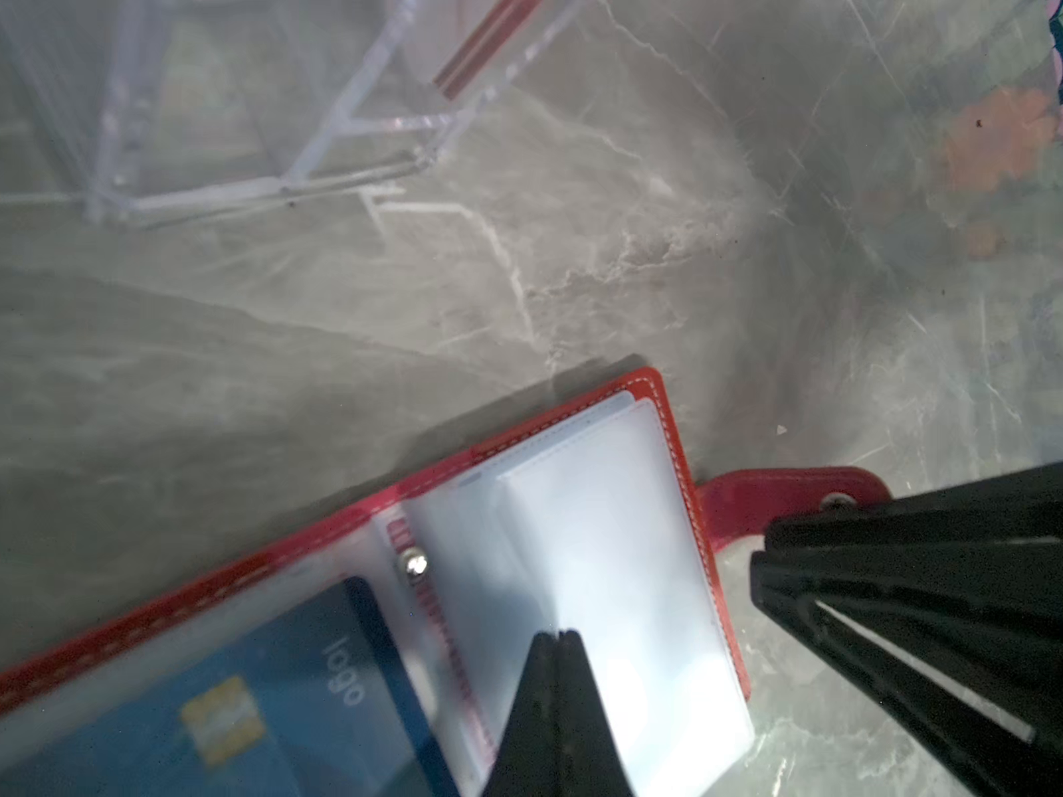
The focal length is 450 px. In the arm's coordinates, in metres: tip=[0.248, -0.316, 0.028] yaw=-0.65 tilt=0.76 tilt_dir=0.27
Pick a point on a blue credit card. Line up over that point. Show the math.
Blue credit card: pixel (279, 676)
Where the gripper would land: (528, 636)
Error right in the image ≈ -0.051 m
Error up in the image ≈ 0.003 m
Image right, in the arm's axes = (cos(yaw), sin(yaw)) = (cos(-0.65), sin(-0.65)) = (0.796, -0.605)
Image up, in the arm's axes = (-sin(yaw), cos(yaw)) = (0.605, 0.796)
Move = error right × image right + error up × image up = -0.051 × (0.796, -0.605) + 0.003 × (0.605, 0.796) = (-0.039, 0.033) m
New position = tip + move = (0.248, -0.316) + (-0.039, 0.033) = (0.209, -0.283) m
Distance to move = √((-0.039)² + 0.033²) = 0.051 m
Lined up before the move (within 0.02 m)? 0.051 ≥ 0.02, so no
